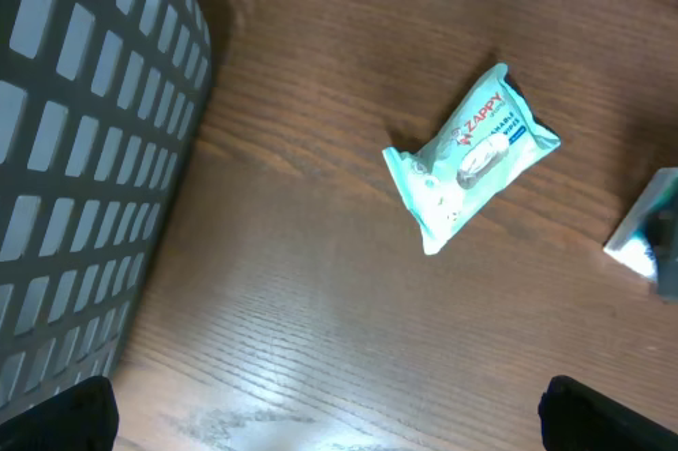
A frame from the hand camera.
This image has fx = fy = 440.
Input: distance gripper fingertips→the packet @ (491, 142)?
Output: 0.254 m
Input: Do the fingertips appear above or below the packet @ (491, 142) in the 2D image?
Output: below
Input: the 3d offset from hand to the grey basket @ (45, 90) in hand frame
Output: left by 0.100 m; up by 0.053 m; forward by 0.095 m
